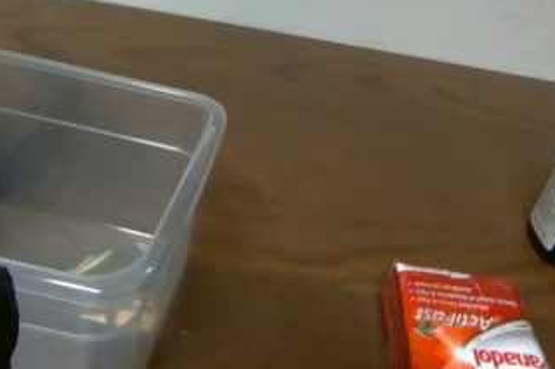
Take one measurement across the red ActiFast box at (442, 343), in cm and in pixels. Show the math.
True span ≈ 6.9 cm
Opposite edges: (389, 343), (538, 343)
Apparent span = 538 - 389 = 149 px
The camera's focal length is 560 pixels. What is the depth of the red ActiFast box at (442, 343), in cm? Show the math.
Depth = focal length * true span / apparent span = 560 * 6.9 / 149 = 25.9 cm
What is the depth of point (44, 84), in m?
0.270
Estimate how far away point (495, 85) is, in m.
0.596
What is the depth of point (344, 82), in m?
0.539
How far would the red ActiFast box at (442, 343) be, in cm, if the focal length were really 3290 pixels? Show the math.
Depth = focal length * true span / apparent span = 3290 * 6.9 / 149 = 152.4 cm
